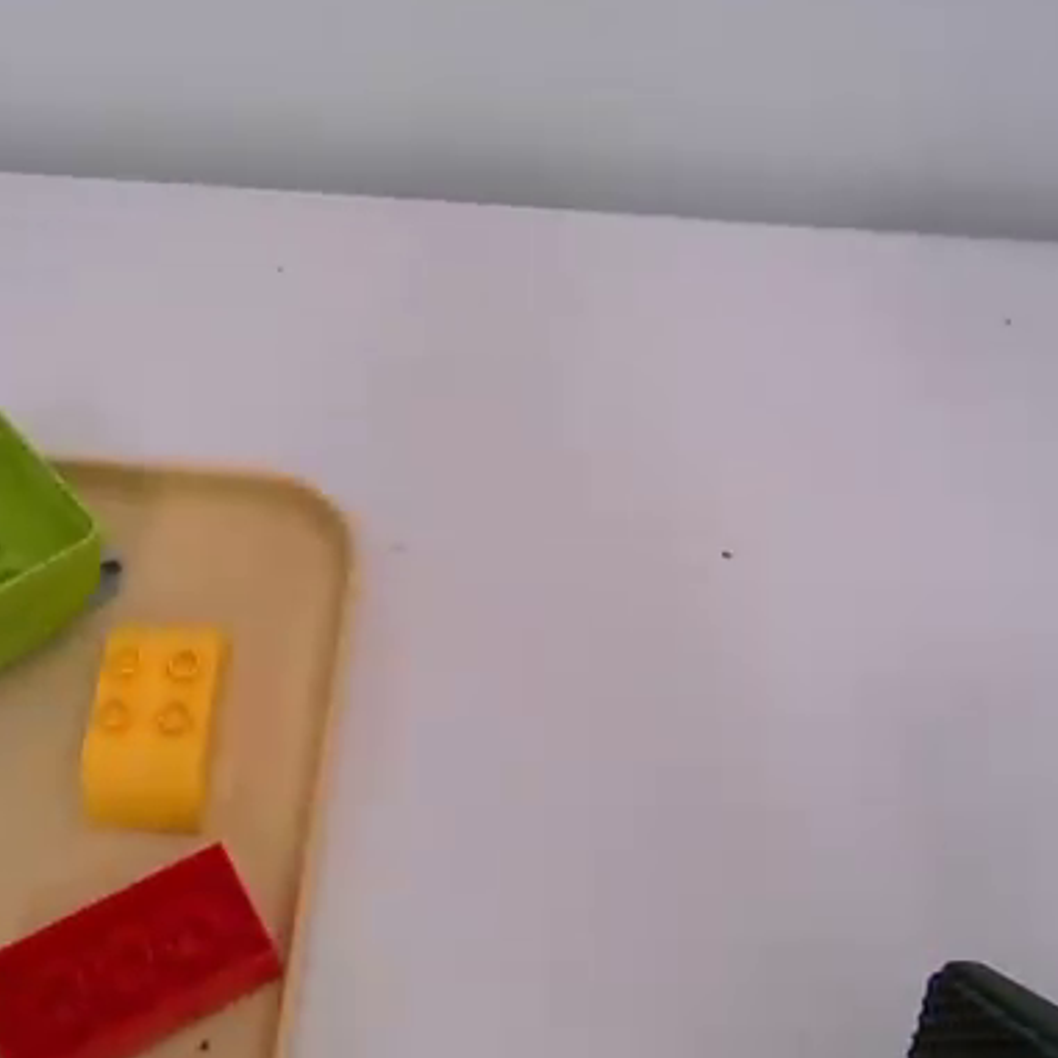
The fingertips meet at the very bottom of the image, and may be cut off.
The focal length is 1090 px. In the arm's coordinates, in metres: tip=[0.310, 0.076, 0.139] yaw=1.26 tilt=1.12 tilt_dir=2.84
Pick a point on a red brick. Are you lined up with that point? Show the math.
Red brick: at (129, 973)
Where the gripper would land if lowered straight down: below the image
Error right in the image ≈ -0.064 m
Error up in the image ≈ 0.061 m
Image right, in the arm's axes = (cos(yaw), sin(yaw)) = (cos(1.26), sin(1.26)) = (0.306, 0.952)
Image up, in the arm's axes = (-sin(yaw), cos(yaw)) = (-0.952, 0.306)
Move = error right * image right + error up * image up = -0.064 * (0.306, 0.952) + 0.061 * (-0.952, 0.306) = (-0.078, -0.042) m
Target = tip + move = (0.310, 0.076) + (-0.078, -0.042) = (0.232, 0.034) m
Distance to move = sqrt((-0.078)^2 + (-0.042)^2) = 0.089 m
Lined up (within 0.02 m)? 0.089 >= 0.02, so no
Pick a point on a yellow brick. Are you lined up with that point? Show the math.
Yellow brick: at (156, 723)
Where the gripper would land if lowered straight down: below the image
Error right in the image ≈ -0.065 m
Error up in the image ≈ 0.128 m
Image right, in the arm's axes = (cos(yaw), sin(yaw)) = (cos(1.26), sin(1.26)) = (0.306, 0.952)
Image up, in the arm's axes = (-sin(yaw), cos(yaw)) = (-0.952, 0.306)
Move = error right * image right + error up * image up = -0.065 * (0.306, 0.952) + 0.128 * (-0.952, 0.306) = (-0.142, -0.023) m
Target = tip + move = (0.310, 0.076) + (-0.142, -0.023) = (0.168, 0.053) m
Distance to move = sqrt((-0.142)^2 + (-0.023)^2) = 0.144 m
Lined up (within 0.02 m)? 0.144 >= 0.02, so no
